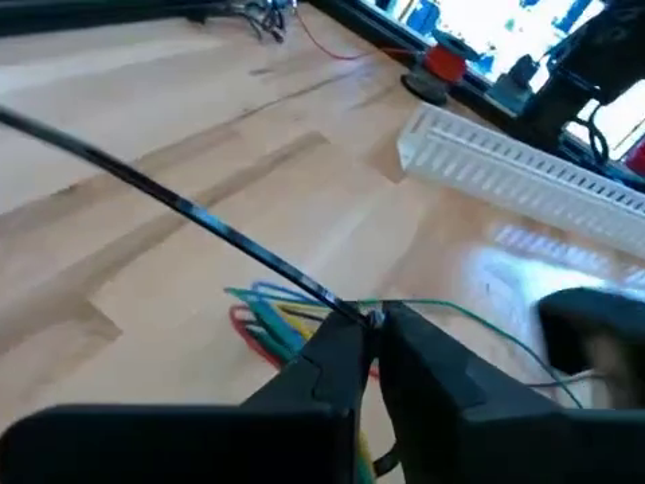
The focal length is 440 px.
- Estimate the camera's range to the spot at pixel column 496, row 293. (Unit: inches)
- The camera sees the spot at pixel column 496, row 293 at a depth of 13.1 in.
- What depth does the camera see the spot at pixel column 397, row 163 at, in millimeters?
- The estimated depth of the spot at pixel column 397, row 163 from the camera is 406 mm.
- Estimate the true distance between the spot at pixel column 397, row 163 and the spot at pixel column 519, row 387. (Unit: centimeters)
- Between the spot at pixel column 397, row 163 and the spot at pixel column 519, row 387, the distance is 35.8 cm.
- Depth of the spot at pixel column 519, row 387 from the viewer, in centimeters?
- Seen from the camera, the spot at pixel column 519, row 387 lies at a depth of 6.4 cm.
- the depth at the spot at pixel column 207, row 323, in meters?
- From the lens, the spot at pixel column 207, row 323 is about 0.214 m away.
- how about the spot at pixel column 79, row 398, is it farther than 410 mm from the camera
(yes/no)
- no
